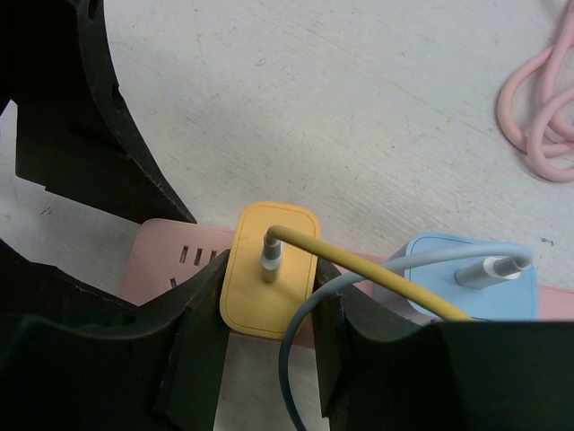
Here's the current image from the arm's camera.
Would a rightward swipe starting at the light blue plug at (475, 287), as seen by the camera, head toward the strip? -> no
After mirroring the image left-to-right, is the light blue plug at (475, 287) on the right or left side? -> left
